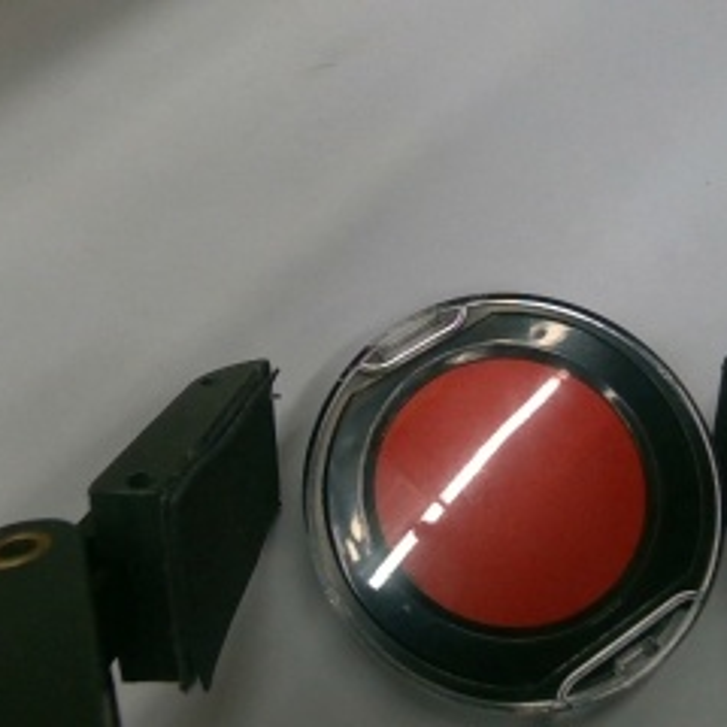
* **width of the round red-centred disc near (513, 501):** 40 mm
